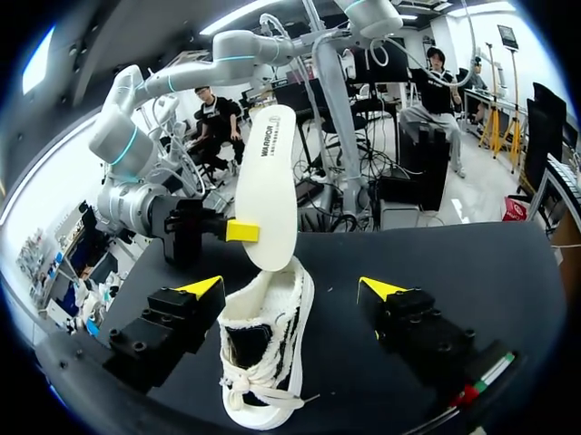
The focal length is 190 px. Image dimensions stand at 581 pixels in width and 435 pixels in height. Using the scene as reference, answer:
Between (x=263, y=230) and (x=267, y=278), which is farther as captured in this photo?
(x=267, y=278)

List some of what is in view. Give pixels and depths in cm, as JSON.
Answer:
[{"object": "shoe", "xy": [264, 354], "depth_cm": 14.5}, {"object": "insole", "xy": [268, 181], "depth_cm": 24.2}]

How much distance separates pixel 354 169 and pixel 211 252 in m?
0.898

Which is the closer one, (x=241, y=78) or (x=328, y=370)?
(x=328, y=370)

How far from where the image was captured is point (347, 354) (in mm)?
189

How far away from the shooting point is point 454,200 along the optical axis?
1203 millimetres

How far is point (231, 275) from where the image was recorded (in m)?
0.347

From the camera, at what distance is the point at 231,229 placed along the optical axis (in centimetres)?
22.8

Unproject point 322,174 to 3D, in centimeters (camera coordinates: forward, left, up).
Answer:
(130.6, -21.1, 26.8)

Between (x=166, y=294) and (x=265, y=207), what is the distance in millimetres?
177

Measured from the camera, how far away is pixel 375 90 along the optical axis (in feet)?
3.246

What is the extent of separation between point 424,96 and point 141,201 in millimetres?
2297

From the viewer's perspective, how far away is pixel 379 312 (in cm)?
7.5

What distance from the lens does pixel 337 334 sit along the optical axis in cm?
21.5

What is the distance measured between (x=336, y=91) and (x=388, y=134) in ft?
6.608

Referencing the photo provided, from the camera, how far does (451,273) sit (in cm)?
21.2

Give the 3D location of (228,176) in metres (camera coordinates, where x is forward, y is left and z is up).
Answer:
(2.750, 0.964, 0.555)

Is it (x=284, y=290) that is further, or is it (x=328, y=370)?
(x=284, y=290)
